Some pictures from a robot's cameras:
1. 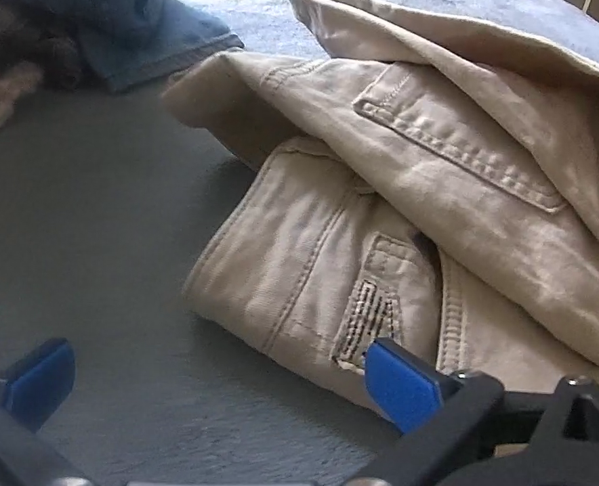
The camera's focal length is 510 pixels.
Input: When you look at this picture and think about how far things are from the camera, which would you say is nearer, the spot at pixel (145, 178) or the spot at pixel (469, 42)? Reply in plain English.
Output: The spot at pixel (469, 42) is the nearer one.
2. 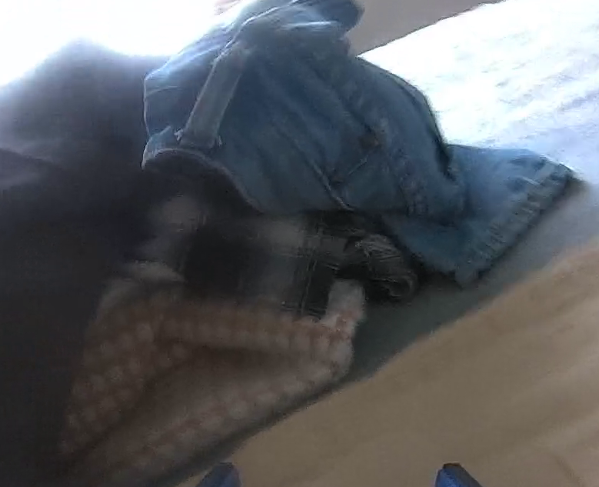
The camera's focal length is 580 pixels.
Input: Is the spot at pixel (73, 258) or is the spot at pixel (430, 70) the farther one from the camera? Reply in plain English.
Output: The spot at pixel (430, 70) is deeper.
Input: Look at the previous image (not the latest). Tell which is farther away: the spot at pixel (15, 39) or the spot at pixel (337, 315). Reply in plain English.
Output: Looks like the spot at pixel (15, 39).
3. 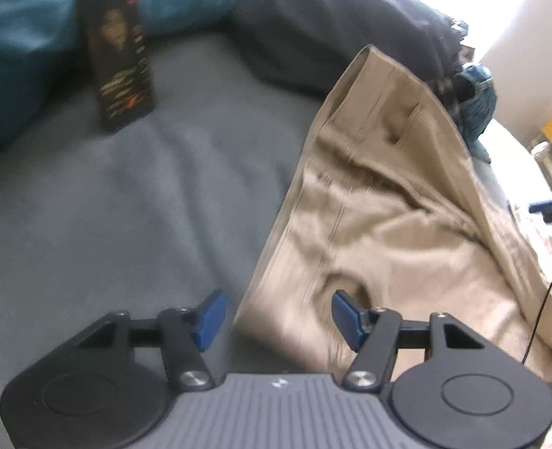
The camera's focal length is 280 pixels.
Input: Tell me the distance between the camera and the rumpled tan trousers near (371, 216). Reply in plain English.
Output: I'd say 21.5 centimetres.
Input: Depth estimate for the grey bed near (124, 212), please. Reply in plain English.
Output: Close to 18.2 centimetres.
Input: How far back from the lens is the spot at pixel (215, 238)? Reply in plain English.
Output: It's about 19.9 centimetres away.
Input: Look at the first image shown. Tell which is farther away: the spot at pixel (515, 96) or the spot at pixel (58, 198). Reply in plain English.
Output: I'd go with the spot at pixel (58, 198).
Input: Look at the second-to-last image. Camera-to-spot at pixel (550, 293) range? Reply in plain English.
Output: 22.5 centimetres from the camera.
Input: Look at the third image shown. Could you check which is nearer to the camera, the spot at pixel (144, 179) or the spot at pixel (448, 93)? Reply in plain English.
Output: The spot at pixel (144, 179) is nearer.
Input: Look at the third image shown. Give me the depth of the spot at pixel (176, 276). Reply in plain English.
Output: The camera is 17.4 centimetres from the spot at pixel (176, 276).
